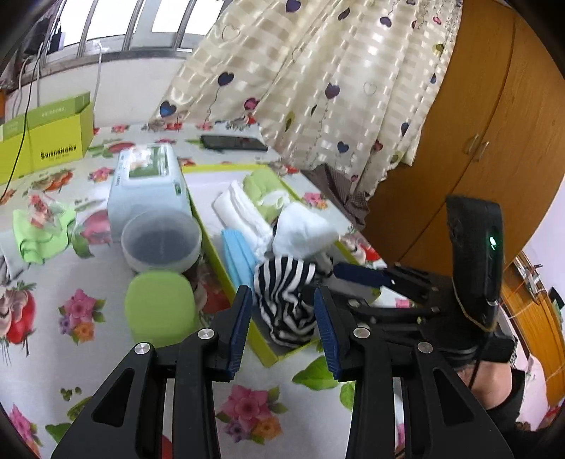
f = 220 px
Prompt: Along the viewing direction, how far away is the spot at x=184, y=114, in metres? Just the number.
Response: 0.481

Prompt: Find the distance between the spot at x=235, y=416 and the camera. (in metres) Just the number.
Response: 0.125

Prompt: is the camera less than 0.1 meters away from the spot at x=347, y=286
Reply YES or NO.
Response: NO

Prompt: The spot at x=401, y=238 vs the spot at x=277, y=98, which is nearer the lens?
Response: spot at x=277, y=98

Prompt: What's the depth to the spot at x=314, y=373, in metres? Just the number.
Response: 0.172

